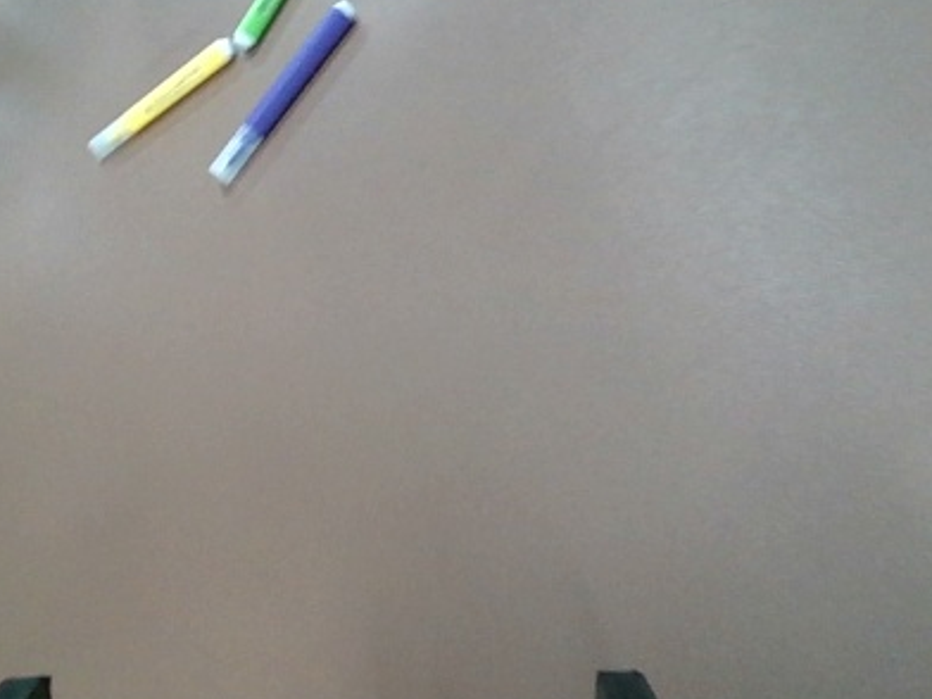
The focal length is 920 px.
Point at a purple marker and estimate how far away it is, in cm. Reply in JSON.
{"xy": [336, 27], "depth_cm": 55.8}
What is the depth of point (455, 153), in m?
0.458
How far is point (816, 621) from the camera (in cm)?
27.3
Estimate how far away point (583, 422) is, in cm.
34.8
